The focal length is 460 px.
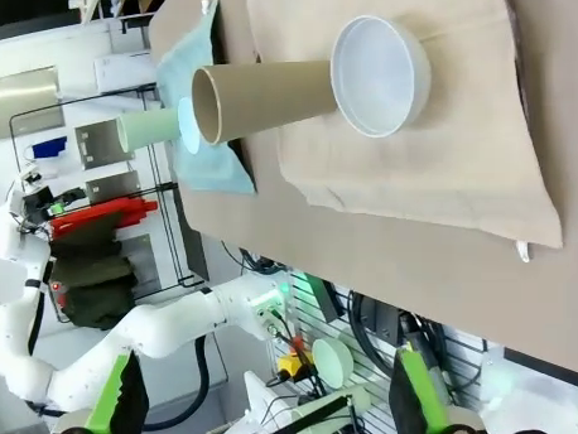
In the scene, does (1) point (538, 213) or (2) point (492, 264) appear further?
(2) point (492, 264)

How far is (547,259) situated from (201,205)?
35.24 inches

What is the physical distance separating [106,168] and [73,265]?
979mm

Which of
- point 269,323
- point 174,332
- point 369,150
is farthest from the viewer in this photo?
point 269,323

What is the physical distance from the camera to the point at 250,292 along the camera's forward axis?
3.734 ft

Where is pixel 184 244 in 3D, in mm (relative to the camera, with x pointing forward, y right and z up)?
(4586, -1060, -275)

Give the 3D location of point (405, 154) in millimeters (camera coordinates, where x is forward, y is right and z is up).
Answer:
(459, 120, 64)

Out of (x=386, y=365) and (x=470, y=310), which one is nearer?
(x=470, y=310)

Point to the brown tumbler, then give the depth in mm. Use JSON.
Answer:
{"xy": [266, 96], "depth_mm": 482}

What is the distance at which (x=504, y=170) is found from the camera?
13.98 inches

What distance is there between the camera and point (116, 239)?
13.890 feet

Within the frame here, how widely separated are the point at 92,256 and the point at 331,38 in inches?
161.72

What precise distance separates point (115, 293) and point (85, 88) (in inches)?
79.36

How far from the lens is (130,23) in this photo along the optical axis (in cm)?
381.7

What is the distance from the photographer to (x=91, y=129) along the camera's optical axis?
394.6 cm

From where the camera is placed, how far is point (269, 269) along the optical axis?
3.723ft

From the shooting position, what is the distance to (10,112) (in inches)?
138.27

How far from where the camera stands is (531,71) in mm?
319
